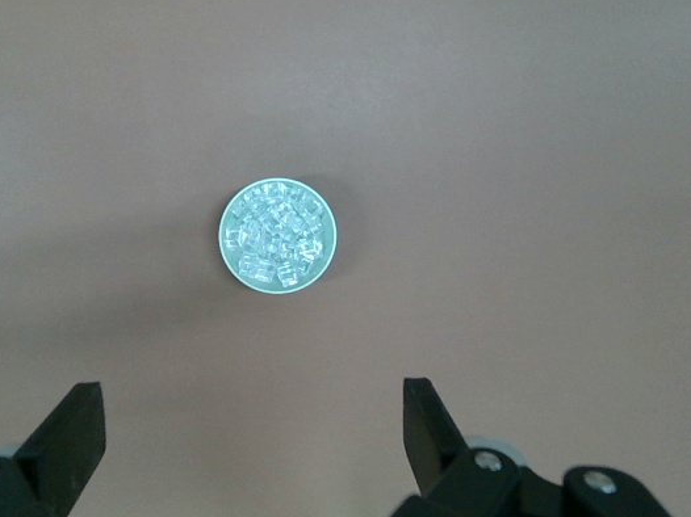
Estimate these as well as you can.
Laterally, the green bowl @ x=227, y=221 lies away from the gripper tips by 5 centimeters left.
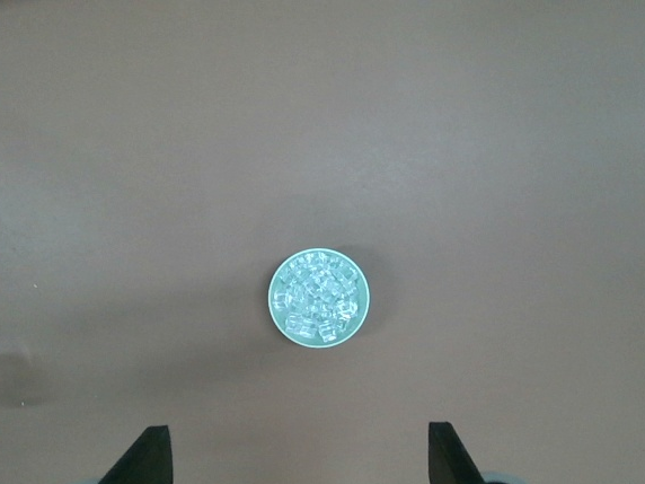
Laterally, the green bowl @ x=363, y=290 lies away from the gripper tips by 6 centimeters right.
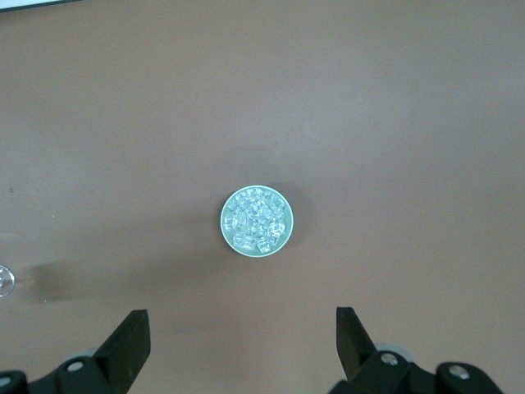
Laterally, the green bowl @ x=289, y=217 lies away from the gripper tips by 6 centimeters right.
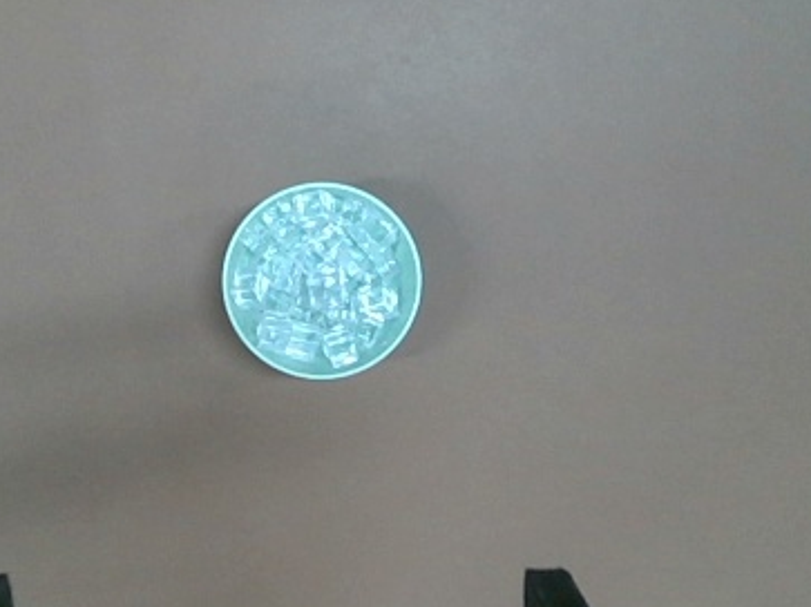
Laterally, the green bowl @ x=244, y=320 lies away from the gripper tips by 4 centimeters left.
